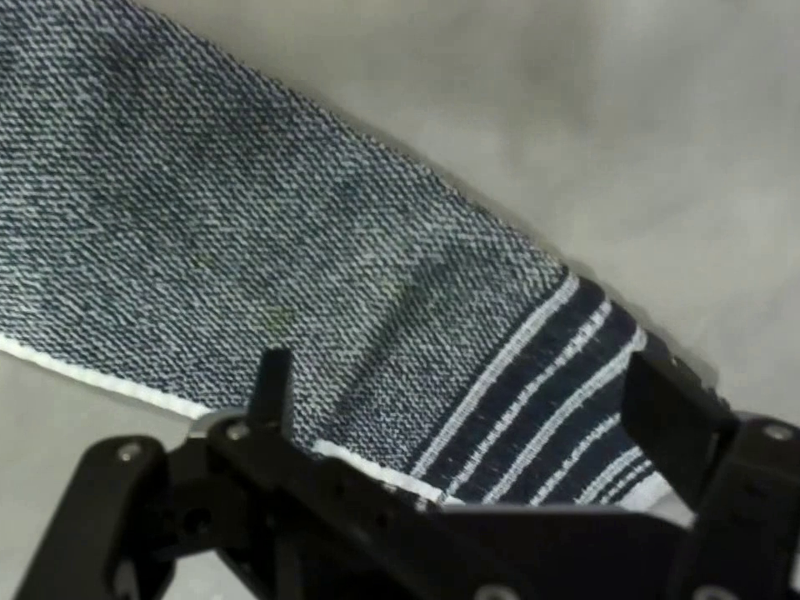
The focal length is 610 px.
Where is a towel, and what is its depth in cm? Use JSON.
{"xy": [90, 194], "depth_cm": 24.6}
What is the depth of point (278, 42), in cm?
23.8
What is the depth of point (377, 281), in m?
0.261
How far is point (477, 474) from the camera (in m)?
0.292
